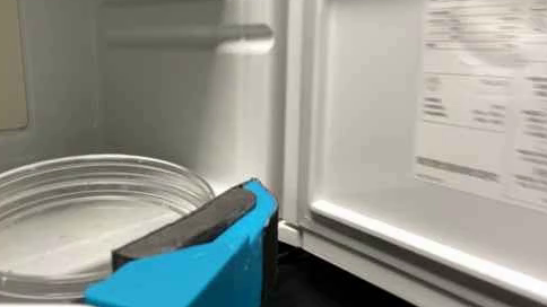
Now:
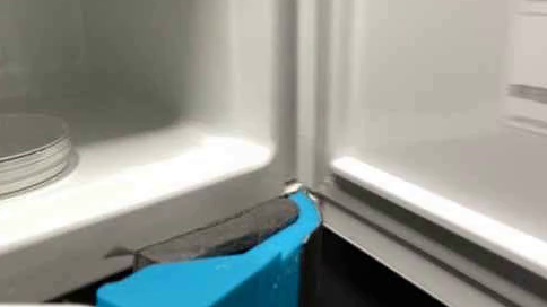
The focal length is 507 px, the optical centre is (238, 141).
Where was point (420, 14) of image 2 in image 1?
[367, 114]
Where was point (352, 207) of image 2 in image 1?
[325, 235]
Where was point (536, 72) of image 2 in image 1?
[429, 151]
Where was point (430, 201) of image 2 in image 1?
[376, 226]
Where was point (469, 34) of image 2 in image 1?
[394, 128]
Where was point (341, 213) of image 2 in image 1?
[319, 239]
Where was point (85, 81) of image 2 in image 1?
[101, 146]
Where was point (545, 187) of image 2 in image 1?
[437, 213]
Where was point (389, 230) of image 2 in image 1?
[351, 248]
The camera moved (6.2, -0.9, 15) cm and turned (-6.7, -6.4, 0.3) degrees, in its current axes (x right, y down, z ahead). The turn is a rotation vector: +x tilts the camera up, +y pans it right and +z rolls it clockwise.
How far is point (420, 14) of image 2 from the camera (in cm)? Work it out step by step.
In image 1: (367, 114)
Lens distortion: small
With the camera's turn undone = (367, 114) rotated by (6.7, 6.4, -0.3) degrees = (431, 51)
Disparity in y = 51 − 14 = 37 px
Pixels from centre = 51 − 141 = -90 px
Depth = (focal length × move down − pixels from centre × move ahead) ÷ disparity = (507 × (-0.9) − (-90) × 15) ÷ 37 = (-456.3 − (-1350)) ÷ 37 = 893.7 ÷ 37 = 24.2 cm
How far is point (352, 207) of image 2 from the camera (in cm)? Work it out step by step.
In image 1: (325, 235)
Lens distortion: small
With the camera's turn undone = (325, 235) rotated by (6.7, 6.4, -0.3) degrees = (383, 176)
Disparity in x = 383 − 352 = 31 px
Pixels from centre = 383 − 238 = 145 px
Depth = (focal length × move right − pixels from centre × move ahead) ÷ disparity = (507 × 6.2 − 145 × 15) ÷ 31 = (3143.4 − 2175) ÷ 31 = 968.4 ÷ 31 = 31.2 cm
